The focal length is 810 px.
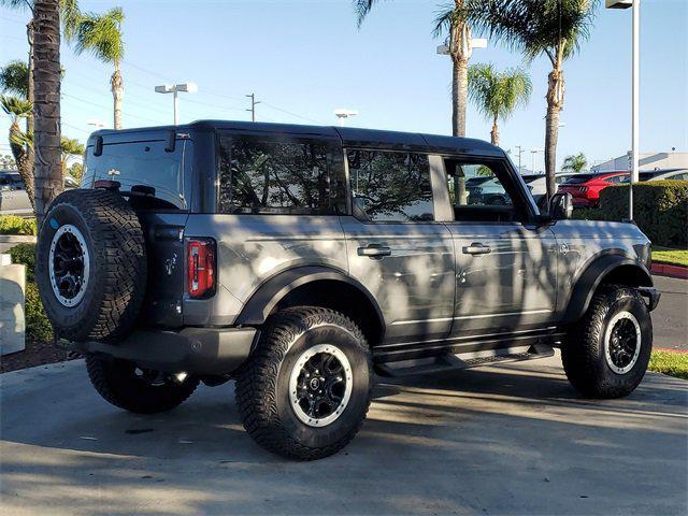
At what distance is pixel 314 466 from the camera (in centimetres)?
476

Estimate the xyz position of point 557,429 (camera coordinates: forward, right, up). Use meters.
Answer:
(5.50, 1.45, -1.17)

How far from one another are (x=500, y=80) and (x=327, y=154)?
44.0 metres

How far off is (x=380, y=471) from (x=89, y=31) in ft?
112

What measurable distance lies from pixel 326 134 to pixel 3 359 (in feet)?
14.2

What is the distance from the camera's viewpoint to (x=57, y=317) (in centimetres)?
480

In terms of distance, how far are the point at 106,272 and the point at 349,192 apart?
5.38 feet

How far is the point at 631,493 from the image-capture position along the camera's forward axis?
4.30 m

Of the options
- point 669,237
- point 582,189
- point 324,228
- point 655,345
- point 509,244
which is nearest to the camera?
point 324,228

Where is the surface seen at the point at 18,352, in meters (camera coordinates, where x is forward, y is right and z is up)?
(7.92, -3.18, -0.92)

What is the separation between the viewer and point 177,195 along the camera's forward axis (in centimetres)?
475

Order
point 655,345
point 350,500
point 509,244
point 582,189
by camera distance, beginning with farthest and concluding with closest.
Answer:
1. point 582,189
2. point 655,345
3. point 509,244
4. point 350,500

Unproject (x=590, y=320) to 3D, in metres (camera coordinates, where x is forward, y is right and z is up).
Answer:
(6.27, 1.91, -0.49)

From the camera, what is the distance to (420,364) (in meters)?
5.51

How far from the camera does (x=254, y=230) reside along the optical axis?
4668mm

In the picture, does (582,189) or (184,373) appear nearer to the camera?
(184,373)

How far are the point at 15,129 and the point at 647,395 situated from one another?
26380 millimetres

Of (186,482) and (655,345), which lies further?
(655,345)

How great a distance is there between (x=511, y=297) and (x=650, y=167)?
263ft

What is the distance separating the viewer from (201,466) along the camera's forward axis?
4750mm

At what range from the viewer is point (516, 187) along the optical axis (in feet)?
20.4

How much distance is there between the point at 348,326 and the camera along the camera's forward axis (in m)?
4.98

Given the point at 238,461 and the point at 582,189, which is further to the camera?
the point at 582,189
